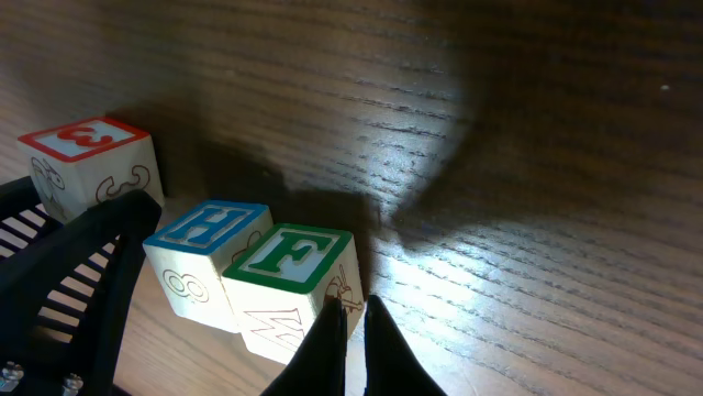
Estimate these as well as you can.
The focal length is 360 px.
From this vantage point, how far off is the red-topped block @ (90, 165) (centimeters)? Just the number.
11.4
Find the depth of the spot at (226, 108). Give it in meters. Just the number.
0.109
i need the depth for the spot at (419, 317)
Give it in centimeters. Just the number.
11.6
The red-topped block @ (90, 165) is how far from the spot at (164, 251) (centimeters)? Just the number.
3.7
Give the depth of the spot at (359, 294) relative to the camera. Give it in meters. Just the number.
0.118
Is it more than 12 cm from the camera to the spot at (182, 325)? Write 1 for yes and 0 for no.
1
